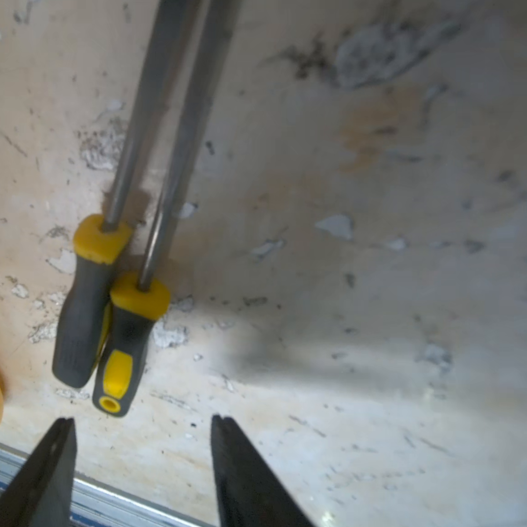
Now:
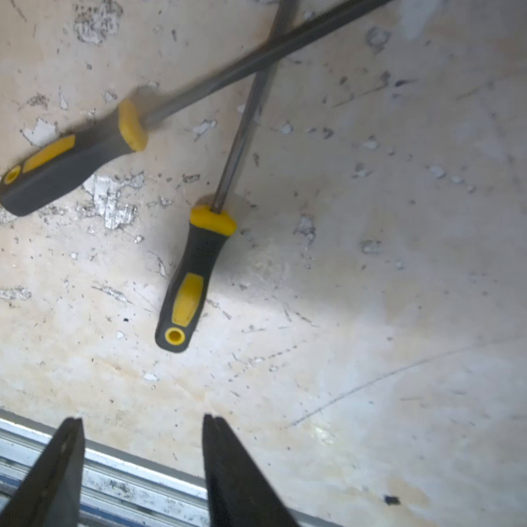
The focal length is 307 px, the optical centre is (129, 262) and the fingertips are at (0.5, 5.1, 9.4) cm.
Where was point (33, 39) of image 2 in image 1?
[39, 173]
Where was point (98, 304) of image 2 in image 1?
[160, 409]
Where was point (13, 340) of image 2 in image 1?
[80, 428]
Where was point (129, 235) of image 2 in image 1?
[185, 353]
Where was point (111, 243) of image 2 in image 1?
[165, 359]
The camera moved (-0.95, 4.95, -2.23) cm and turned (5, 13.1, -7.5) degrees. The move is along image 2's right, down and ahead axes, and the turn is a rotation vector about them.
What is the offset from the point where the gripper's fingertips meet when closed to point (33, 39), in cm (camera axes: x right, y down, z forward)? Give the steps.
Same point in image 1: (39, 173)
Lens distortion: small
Corrected for the turn = (39, 173) rotated by (-5, -13.1, 7.5) degrees = (-29, 178)
Parallax in y = 178 − 39 = 139 px
Pixels from centre = 178 − 262 = -84 px
Depth = (focal length × move down − pixels from centre × move ahead) / parallax = (307 × 4.95 − (-84) × (-2.23)) / 139 = (1519.65 − 187.32) / 139 = 1332.33 / 139 = 9.6 cm
Right of the camera ≈ -3.0 cm
Down from the camera ≈ -6.5 cm
From the fingertips = (right, down, depth) − fingertips = (-3.0, -6.5, 9.6) − (0.5, 5.1, 9.4) = (-3.5, -11.6, 0.2) cm
Between the fingers? no
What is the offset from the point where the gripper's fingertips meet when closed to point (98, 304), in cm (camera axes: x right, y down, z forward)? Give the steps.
Same point in image 1: (160, 409)
Lens distortion: small
Corrected for the turn = (160, 409) rotated by (-5, -13.1, 7.5) degrees = (67, 444)
Parallax in y = 444 − 304 = 140 px
Pixels from centre = 444 − 262 = 182 px
Depth = (focal length × move down − pixels from centre × move ahead) / parallax = (307 × 4.95 − 182 × (-2.23)) / 140 = (1519.65 − (-405.86)) / 140 = 1925.51 / 140 = 13.8 cm
Right of the camera = (x − centre x) × depth / focal length = (98 − 129) × 13.8 / 307 = -1.4 cm
Down from the camera = (y − centre y) × depth / focal length = (304 − 262) × 13.8 / 307 = 1.9 cm
From the fingertips = (right, down, depth) − fingertips = (-1.4, 1.9, 13.8) − (0.5, 5.1, 9.4) = (-1.9, -3.2, 4.4) cm
Between the fingers? no
